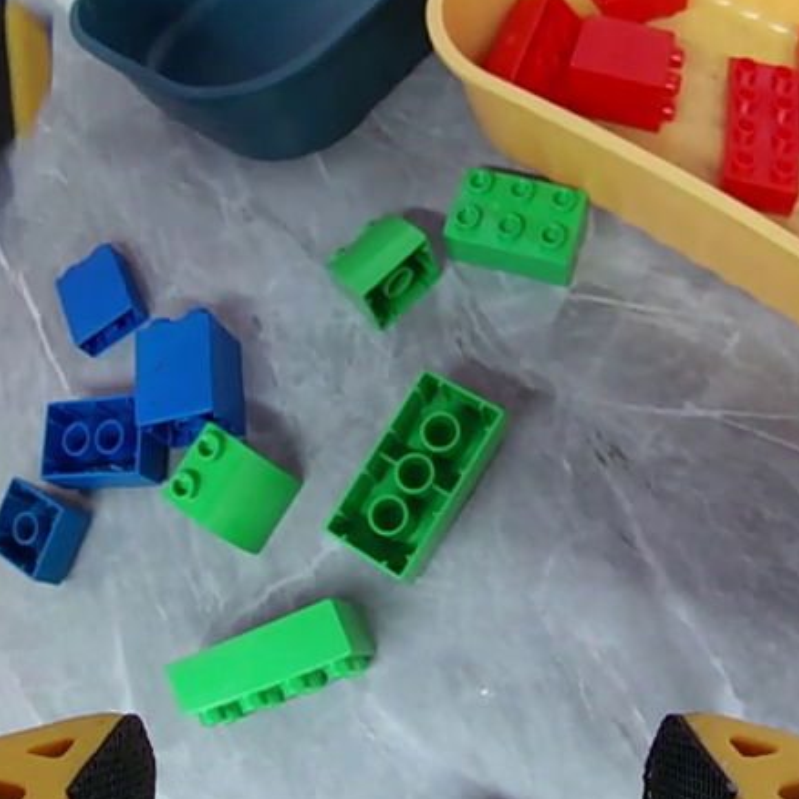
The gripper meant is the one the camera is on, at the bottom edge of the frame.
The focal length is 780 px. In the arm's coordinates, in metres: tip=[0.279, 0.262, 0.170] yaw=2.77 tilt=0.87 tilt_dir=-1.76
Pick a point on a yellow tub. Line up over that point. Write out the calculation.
Yellow tub: pixel (747, 245)
Spot straight below the gripper: (505, 702)
Error right in the image ≈ 0.089 m
Error up in the image ≈ 0.133 m
Image right, in the arm's axes = (cos(yaw), sin(yaw)) = (cos(2.77), sin(2.77)) = (-0.932, 0.363)
Image up, in the arm's axes = (-sin(yaw), cos(yaw)) = (-0.363, -0.932)
Move = error right × image right + error up × image up = 0.089 × (-0.932, 0.363) + 0.133 × (-0.363, -0.932) = (-0.131, -0.092) m
Target = tip + move = (0.279, 0.262) + (-0.131, -0.092) = (0.148, 0.170) m
Length of the move = √((-0.131)² + (-0.092)²) = 0.160 m
Lined up before the move (within 0.02 m)? 0.160 ≥ 0.02, so no
